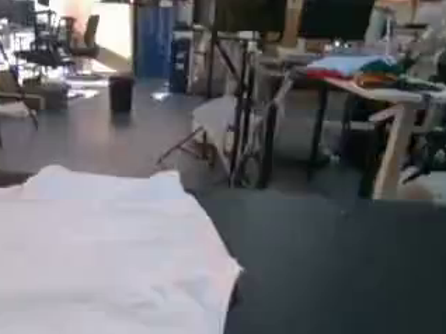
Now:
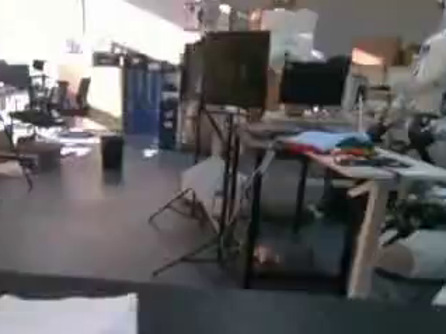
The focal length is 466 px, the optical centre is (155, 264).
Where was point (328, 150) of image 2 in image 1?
[351, 75]
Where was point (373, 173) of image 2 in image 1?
[400, 95]
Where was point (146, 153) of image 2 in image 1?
[156, 96]
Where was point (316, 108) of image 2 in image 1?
[337, 43]
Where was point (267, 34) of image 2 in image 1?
out of view
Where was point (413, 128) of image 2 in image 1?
[443, 59]
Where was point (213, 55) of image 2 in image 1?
out of view
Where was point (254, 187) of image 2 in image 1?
[268, 120]
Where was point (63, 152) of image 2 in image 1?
[71, 94]
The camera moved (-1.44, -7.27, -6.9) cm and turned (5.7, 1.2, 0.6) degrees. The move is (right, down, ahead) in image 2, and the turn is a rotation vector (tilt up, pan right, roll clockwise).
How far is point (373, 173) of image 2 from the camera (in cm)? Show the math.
In image 1: (400, 95)
Lens distortion: small
Corrected for the turn = (400, 95) rotated by (-5.7, -1.2, -0.6) degrees = (379, 145)
Disparity in y = 145 - 173 = -28 px
Pixels from centre = 145 - 264 = -119 px
Depth = (focal length * move down - pixels from centre * move ahead) / disparity = (466 * (-7.27) - (-119) * (-6.9)) / (-28) = (-3387.82 - 821.1) / (-28) = -4208.92 / (-28) = 150.3 cm
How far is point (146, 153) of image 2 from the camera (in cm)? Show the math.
In image 1: (156, 96)
Lens distortion: small
Corrected for the turn = (156, 96) rotated by (-5.7, -1.2, -0.6) degrees = (145, 147)
Disparity in y = 147 - 153 = -6 px, too small to triangulate
Estimated depth ~ 661.1 cm
